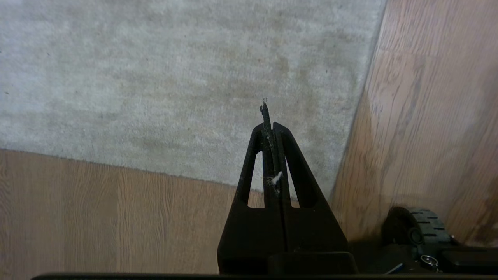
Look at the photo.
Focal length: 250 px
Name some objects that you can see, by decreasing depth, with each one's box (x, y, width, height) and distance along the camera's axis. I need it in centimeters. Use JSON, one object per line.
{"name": "light gray rug", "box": [0, 0, 385, 198], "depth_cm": 52.4}
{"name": "black rubber wheel", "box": [382, 207, 69, 38], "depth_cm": 48.7}

